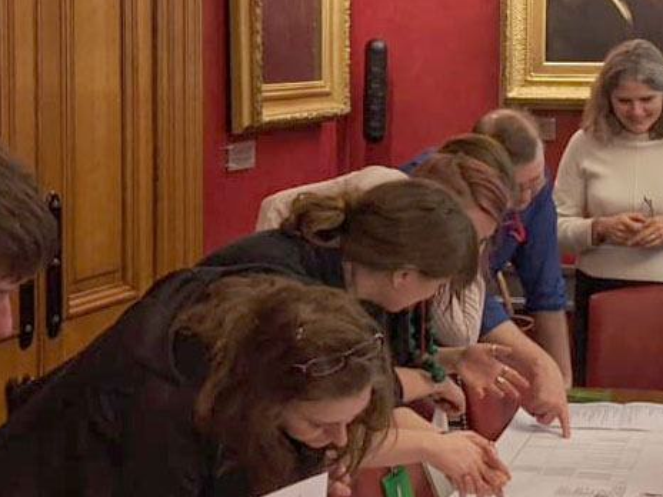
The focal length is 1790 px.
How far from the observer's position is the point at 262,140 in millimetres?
5414

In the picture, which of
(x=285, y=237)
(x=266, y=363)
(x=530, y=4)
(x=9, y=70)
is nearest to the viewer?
(x=266, y=363)

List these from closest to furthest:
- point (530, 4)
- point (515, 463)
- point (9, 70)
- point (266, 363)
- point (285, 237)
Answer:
1. point (266, 363)
2. point (285, 237)
3. point (515, 463)
4. point (9, 70)
5. point (530, 4)

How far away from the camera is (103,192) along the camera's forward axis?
4.41 meters

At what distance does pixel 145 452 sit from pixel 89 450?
0.42ft

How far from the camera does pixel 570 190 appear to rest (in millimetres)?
5175

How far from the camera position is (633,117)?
5.02 meters

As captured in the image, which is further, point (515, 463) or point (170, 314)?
point (515, 463)

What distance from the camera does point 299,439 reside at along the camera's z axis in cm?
213

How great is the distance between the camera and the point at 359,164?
6.34 meters

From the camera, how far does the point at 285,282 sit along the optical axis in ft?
7.32

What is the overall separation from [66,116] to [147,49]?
0.49m

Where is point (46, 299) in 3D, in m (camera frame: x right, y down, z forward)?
(-0.64, 0.12, 4.10)

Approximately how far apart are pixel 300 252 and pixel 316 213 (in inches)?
2.7

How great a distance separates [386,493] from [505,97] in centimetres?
378

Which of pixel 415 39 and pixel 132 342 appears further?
pixel 415 39

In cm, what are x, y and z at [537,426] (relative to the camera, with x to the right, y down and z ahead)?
(42, 36, 358)

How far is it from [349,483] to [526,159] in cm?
207

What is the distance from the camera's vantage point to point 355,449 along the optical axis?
2.20 meters

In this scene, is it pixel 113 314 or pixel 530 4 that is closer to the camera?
pixel 113 314

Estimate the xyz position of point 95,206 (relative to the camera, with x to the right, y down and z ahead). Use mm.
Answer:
(-564, -99, 4357)

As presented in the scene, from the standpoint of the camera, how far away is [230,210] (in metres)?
5.16

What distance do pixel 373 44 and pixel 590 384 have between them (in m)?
2.24
